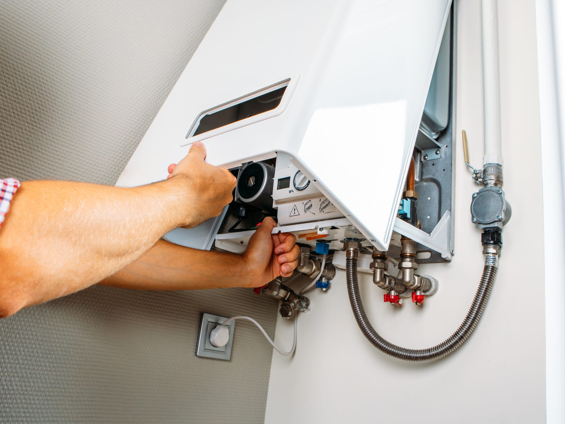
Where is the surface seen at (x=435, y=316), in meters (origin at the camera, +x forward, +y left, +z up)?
(0.90, -0.35, -0.24)

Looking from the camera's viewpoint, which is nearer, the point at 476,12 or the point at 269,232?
the point at 269,232

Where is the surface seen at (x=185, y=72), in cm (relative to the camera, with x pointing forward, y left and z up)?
(103, 25, 36)

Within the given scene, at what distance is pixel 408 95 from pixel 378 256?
350mm

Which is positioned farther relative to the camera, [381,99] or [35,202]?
[381,99]

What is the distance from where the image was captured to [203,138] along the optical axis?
759mm

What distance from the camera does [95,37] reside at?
1017mm

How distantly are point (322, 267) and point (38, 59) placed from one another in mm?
840

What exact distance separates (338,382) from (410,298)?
30 centimetres

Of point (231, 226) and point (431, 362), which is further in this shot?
point (231, 226)

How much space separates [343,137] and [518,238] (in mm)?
474

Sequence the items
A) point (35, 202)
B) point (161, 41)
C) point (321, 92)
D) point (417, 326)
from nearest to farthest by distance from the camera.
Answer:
point (35, 202) → point (321, 92) → point (417, 326) → point (161, 41)

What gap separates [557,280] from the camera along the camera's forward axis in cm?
77

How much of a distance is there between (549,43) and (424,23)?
31 centimetres

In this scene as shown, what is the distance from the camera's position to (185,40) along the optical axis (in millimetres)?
1190

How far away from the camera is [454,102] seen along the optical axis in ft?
3.38

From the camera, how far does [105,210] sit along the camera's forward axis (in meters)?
0.51

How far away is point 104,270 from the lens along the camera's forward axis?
0.51 m

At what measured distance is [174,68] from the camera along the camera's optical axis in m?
1.16

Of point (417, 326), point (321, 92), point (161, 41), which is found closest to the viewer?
point (321, 92)

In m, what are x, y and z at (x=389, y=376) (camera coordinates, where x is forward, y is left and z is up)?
(0.94, -0.25, -0.39)

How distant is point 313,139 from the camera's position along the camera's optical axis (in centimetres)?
59

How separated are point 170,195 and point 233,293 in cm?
62
